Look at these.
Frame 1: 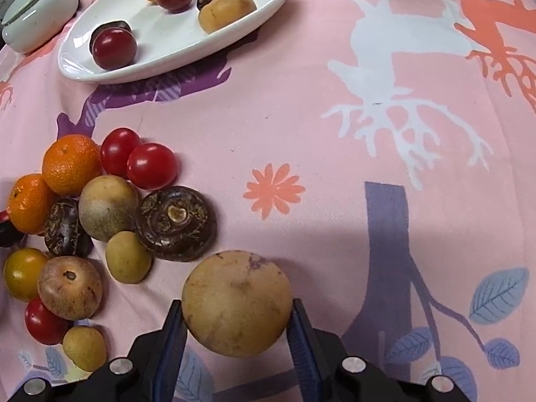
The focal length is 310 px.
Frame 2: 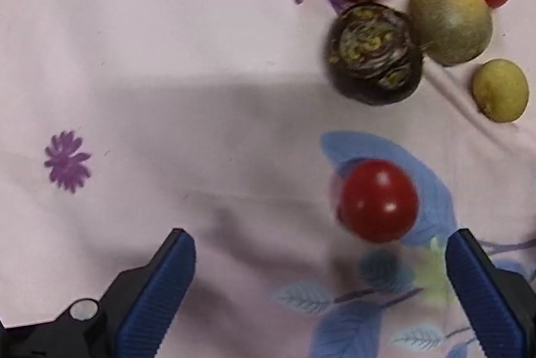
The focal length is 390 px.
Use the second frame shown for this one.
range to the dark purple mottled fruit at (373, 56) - 6.0 inches
